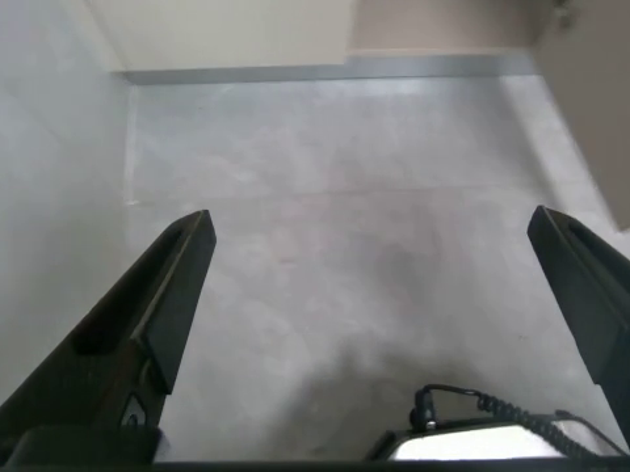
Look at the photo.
So is point <208, 442> further from the camera than 50 centimeters, would you say?
Yes.
Which is the more faraway one, point <302, 228> or point <113, 26>?
Point <302, 228>.
Distance between point <113, 26> and point <481, 362> please
Round it.
84 centimeters.
Say the depth of point <440, 264>. Round it.
82 centimeters.
What's the z-distance of point <507, 312> from the camera? Round it.
79 centimeters.
Where along the depth axis is point <481, 362>, counting from the camera? Round it.
76 centimeters.
